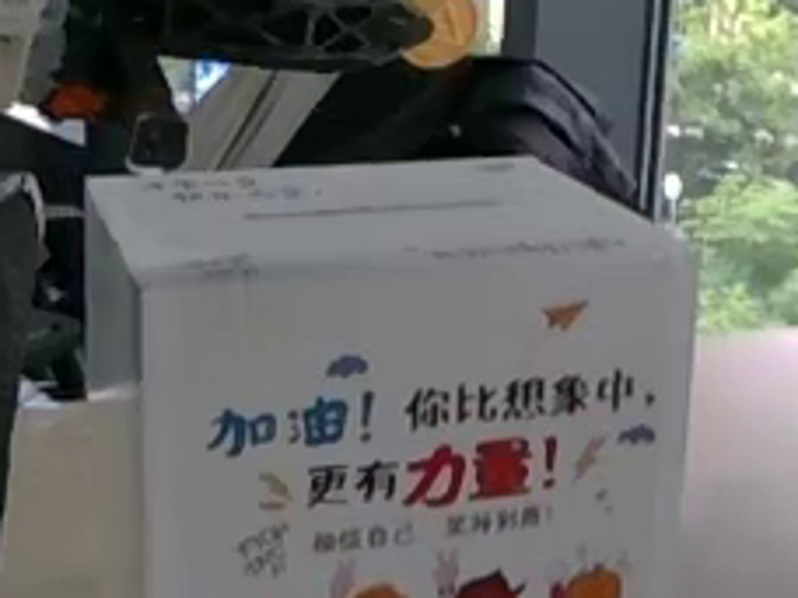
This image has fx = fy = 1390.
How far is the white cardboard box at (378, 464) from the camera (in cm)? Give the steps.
True size ~ 16.0 cm
Edges: (143, 477), (685, 448)
Size in pixels = sqrt((685 - 143)**2 + (477 - 448)**2) = 543 px
Depth = focal length * true size / size in pixels = 1390 * 16.0 / 543 = 41.0 cm
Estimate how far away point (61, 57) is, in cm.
36.9
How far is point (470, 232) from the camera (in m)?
0.414
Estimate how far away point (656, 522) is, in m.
0.407
